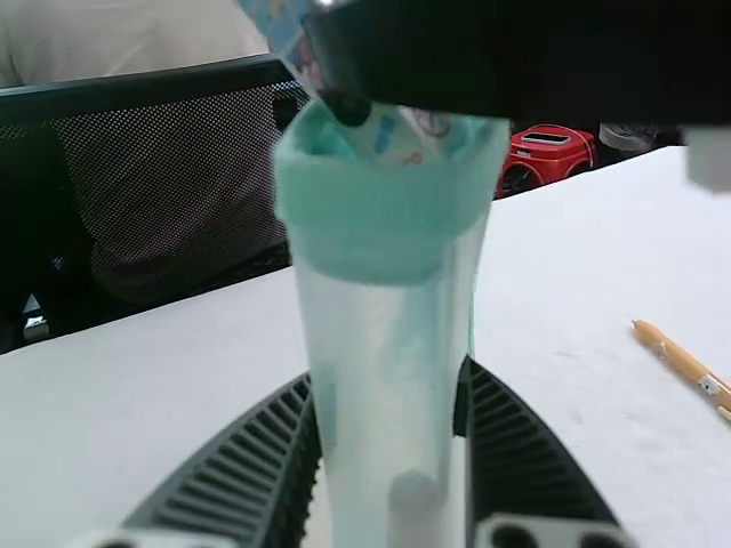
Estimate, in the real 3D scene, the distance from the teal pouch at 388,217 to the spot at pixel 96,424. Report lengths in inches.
My estimate is 13.8 inches.
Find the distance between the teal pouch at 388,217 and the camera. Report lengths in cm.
Estimated at 9.2 centimeters.
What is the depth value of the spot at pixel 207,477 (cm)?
It's 9.2 centimeters away.
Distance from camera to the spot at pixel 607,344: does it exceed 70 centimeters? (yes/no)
no
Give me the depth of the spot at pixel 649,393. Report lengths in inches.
About 13.2 inches.
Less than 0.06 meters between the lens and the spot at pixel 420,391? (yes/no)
no
